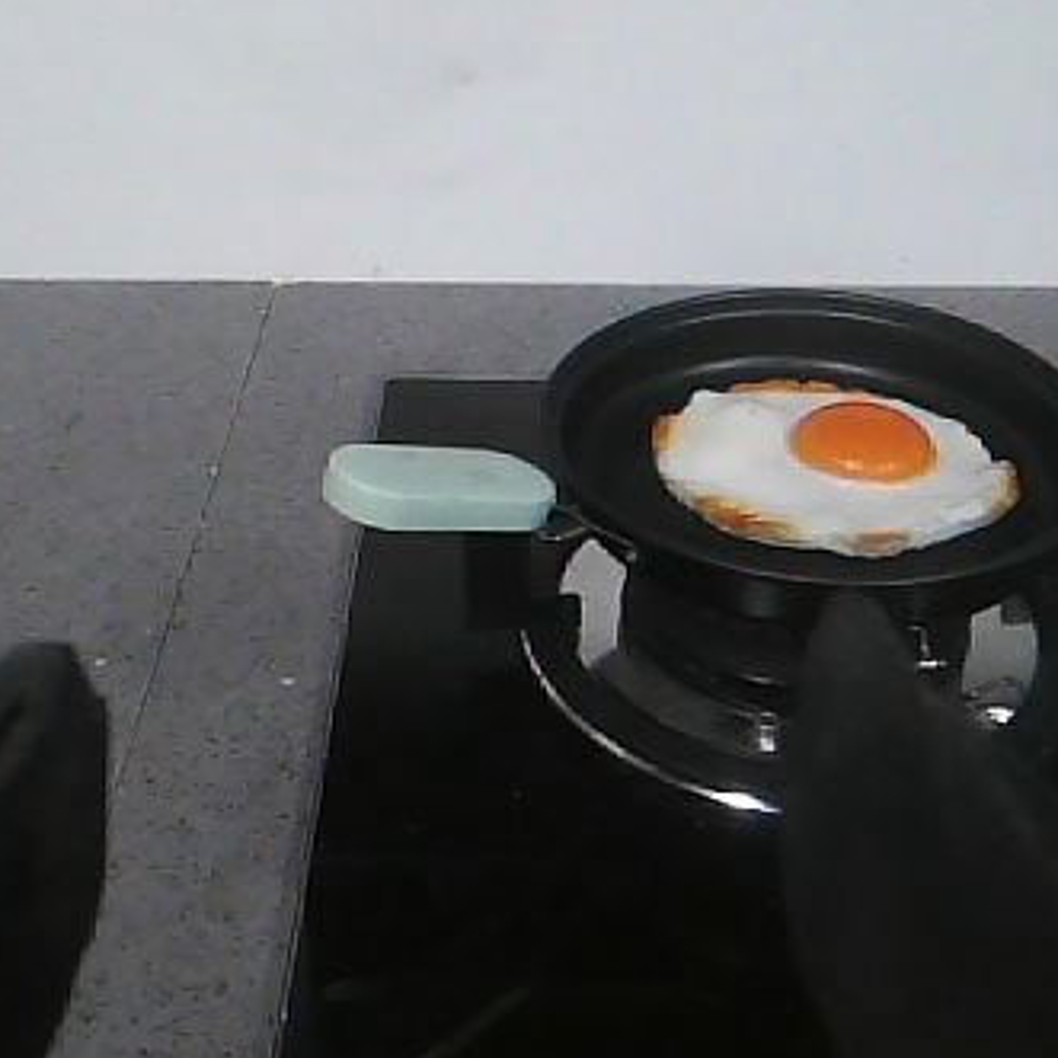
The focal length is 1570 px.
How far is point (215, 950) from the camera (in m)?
0.42
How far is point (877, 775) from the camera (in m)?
0.11
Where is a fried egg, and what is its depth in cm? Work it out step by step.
Position in the image: (787, 461)
Edge pixels: (654, 444), (1018, 493)
Span in pixels = sqrt((1018 - 654)^2 + (493 - 444)^2) = 367 px
Real span: about 10.7 cm
Depth = focal length * real span / span in pixels = 1570 * 10.7 / 367 = 45.8 cm
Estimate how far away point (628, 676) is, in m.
0.48
